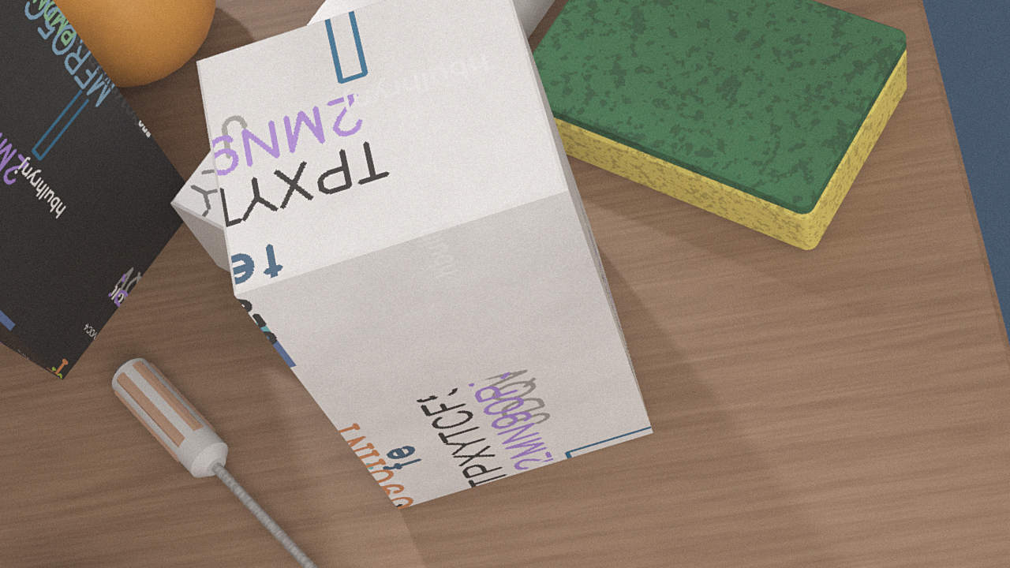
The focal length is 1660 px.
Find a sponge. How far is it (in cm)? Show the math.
Position in the image: (726, 101)
Opposite edges: (554, 19), (872, 147)
Span in the image = √((872 - 554)² + (147 - 19)²) = 343 px
True span ≈ 10.1 cm
Distance = focal length · true span / span in the image = 1660 · 10.1 / 343 = 48.9 cm
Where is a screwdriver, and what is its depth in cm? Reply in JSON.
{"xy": [187, 436], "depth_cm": 47.1}
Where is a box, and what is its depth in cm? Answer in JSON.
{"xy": [420, 243], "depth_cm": 34.8}
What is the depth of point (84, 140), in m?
0.47
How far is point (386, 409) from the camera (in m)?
0.41
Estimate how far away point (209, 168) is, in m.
0.48
